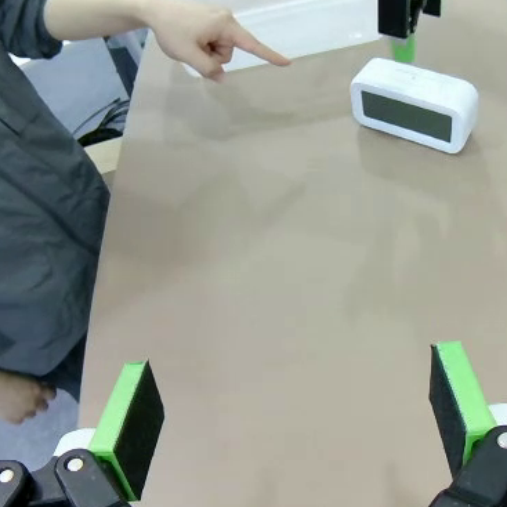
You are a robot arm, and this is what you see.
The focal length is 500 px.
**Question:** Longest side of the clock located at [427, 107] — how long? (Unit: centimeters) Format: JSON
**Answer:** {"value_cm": 14.1}

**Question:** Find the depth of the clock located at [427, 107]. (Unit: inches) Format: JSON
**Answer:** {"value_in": 19.7}

